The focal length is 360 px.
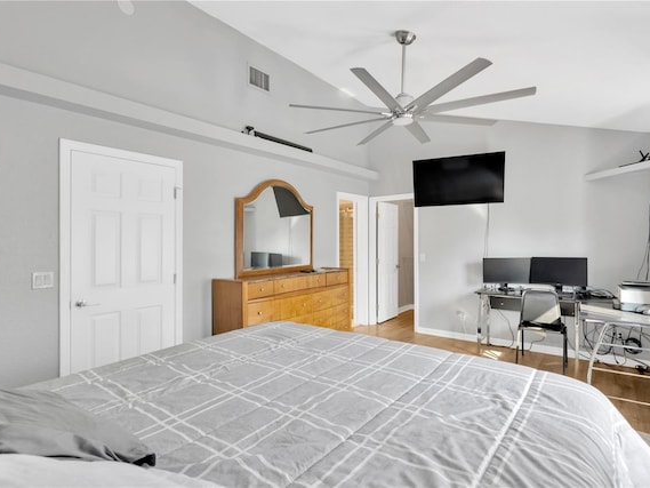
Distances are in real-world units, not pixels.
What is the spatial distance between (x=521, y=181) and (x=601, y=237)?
1.03 meters

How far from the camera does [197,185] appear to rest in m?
3.31

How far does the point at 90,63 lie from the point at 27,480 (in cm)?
283

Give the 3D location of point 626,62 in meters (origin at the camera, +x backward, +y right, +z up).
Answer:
(-2.25, 1.90, 1.14)

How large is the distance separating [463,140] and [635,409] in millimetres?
3331

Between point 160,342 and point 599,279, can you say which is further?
point 599,279

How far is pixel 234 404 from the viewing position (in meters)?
1.31

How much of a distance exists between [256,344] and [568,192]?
3917 millimetres

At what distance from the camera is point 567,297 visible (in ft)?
11.9

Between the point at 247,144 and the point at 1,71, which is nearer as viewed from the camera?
the point at 1,71

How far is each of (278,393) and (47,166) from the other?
2201 millimetres

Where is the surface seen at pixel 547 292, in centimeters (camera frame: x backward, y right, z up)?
(-349, 217, -47)

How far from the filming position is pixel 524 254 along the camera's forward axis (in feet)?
14.2

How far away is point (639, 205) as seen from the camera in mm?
3661

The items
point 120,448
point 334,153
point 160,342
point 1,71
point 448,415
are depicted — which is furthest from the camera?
point 334,153

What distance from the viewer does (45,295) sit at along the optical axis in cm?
240

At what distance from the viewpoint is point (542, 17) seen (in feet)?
6.66

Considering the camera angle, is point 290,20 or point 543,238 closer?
point 290,20

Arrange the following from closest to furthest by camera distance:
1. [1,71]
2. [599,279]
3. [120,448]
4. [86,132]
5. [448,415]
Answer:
[120,448] < [448,415] < [1,71] < [86,132] < [599,279]

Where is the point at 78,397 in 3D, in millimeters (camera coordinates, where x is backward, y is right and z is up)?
(-1338, -901, -559)

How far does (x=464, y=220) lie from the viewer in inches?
186

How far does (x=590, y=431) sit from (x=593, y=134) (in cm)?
393

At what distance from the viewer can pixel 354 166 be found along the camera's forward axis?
5049 millimetres
